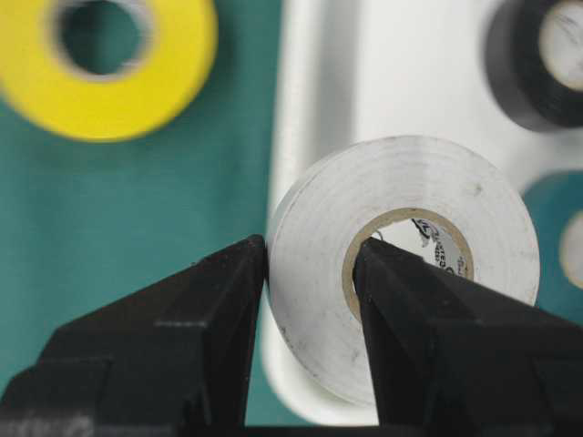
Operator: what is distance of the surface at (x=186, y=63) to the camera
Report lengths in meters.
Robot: 0.209 m
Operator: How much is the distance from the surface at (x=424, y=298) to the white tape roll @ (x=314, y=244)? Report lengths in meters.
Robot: 0.051 m
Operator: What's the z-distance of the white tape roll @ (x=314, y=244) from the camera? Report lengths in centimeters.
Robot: 14.5 cm
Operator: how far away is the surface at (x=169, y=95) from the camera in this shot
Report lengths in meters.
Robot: 0.209 m
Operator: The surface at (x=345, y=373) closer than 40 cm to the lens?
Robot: Yep
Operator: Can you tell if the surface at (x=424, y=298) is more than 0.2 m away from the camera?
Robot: Nope
